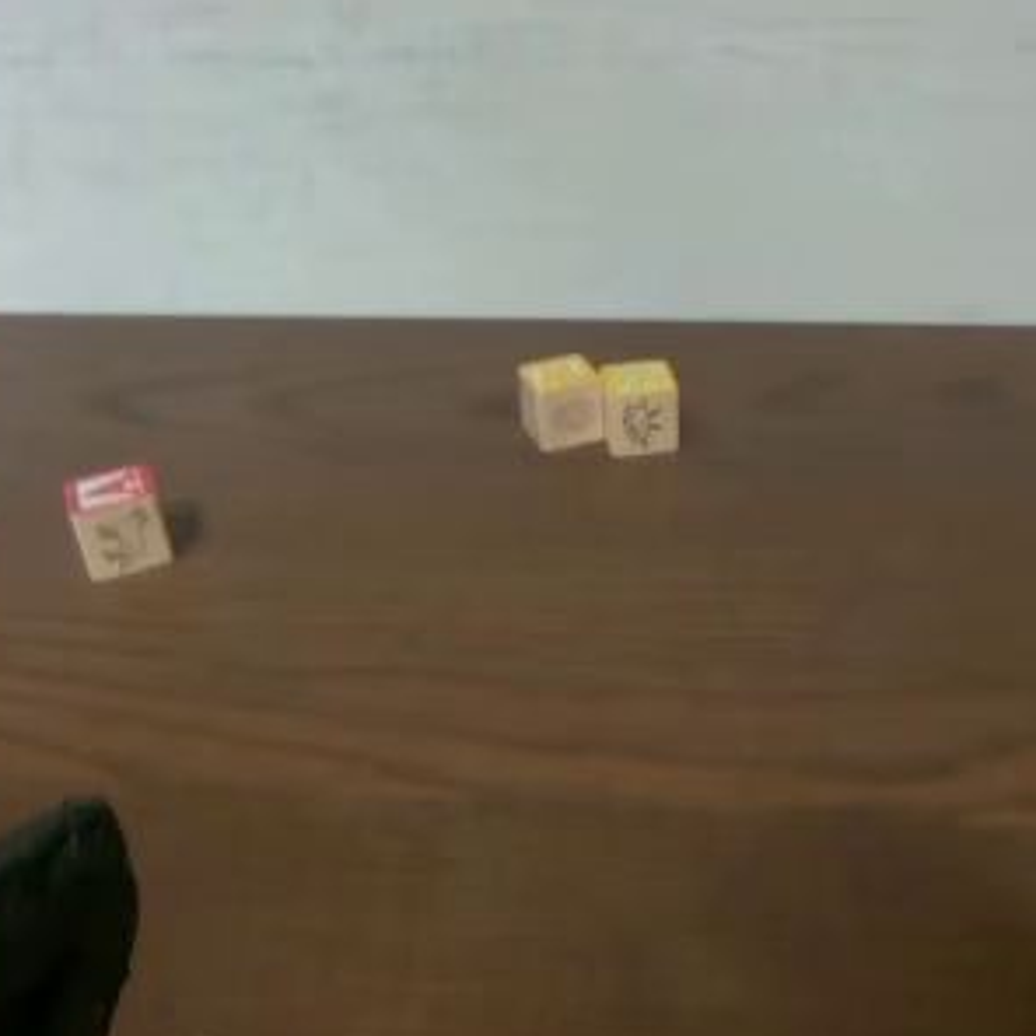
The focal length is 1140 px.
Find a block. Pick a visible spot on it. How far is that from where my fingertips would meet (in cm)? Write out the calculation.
Where the fingertips would meet: pixel (666, 892), depth: about 9.5 cm
Block: pixel (106, 498), depth: about 41.0 cm
Ahead = object depth - fingertip depth = 41.0 - 9.5 = 31.5 cm
Right of the fingertips: about -20.4 cm
Down from the fingertips: about -2.6 cm
Straight-line distance = sqrt(ahead^2 + right^2 + down^2) = sqrt(31.5^2 + (-20.4)^2 + (-2.6)^2) = 37.6 cm
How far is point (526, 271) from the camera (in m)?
0.594
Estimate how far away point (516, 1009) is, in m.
0.266
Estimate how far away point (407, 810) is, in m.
0.320
